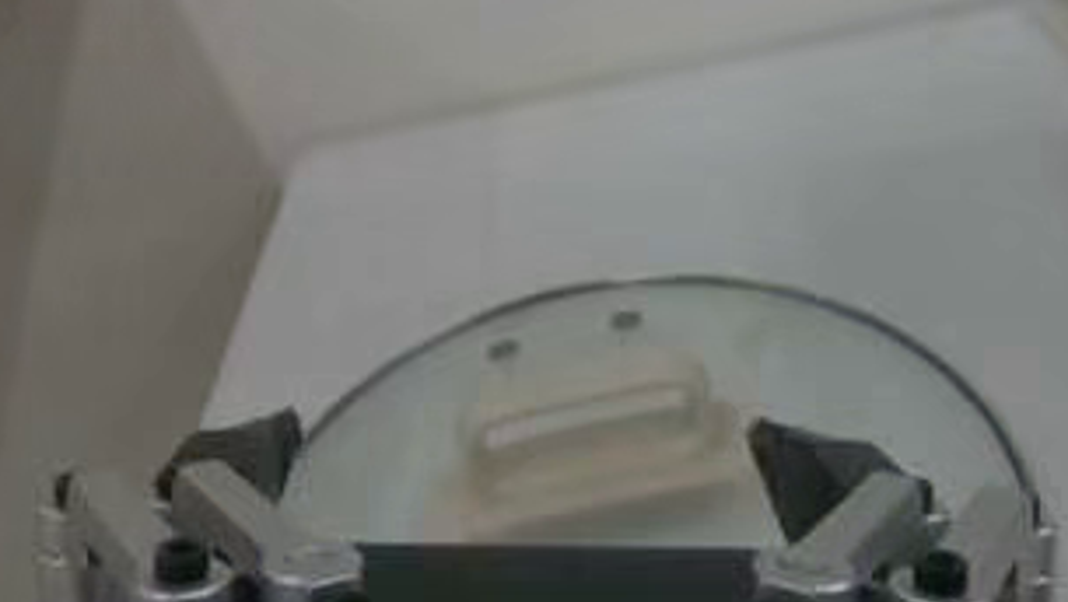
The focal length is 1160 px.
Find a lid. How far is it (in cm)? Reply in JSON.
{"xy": [544, 428], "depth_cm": 39.4}
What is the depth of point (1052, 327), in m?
0.446
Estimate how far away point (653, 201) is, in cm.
59.0
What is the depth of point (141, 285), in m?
0.801
